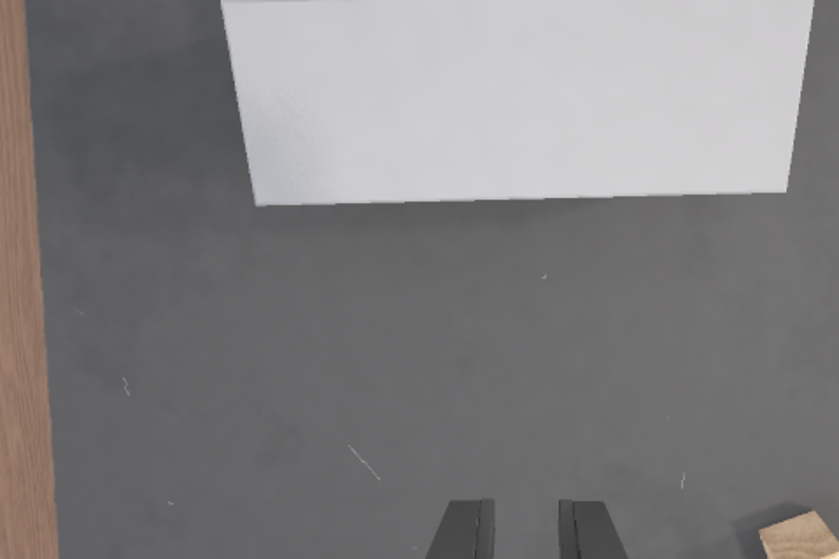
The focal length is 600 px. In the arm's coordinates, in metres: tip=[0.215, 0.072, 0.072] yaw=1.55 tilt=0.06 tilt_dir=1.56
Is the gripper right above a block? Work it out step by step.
Block: pixel (515, 97)
Spot straight below the gripper: (505, 262)
Error right in the picture ≈ 0.002 m
Error up in the picture ≈ 0.057 m
Picture right, in the arm's axes = (cos(yaw), sin(yaw)) = (cos(1.55), sin(1.55)) = (0.021, 1.000)
Picture up, in the arm's axes = (-sin(yaw), cos(yaw)) = (-1.000, 0.021)
Move = error right × picture right + error up × picture up = 0.002 × (0.021, 1.000) + 0.057 × (-1.000, 0.021) = (-0.057, 0.003) m
New position = tip + move = (0.215, 0.072) + (-0.057, 0.003) = (0.158, 0.075) m
Length of the move = √((-0.057)² + 0.003²) = 0.057 m
Lined up (within 0.02 m)? 0.057 ≥ 0.02, so no
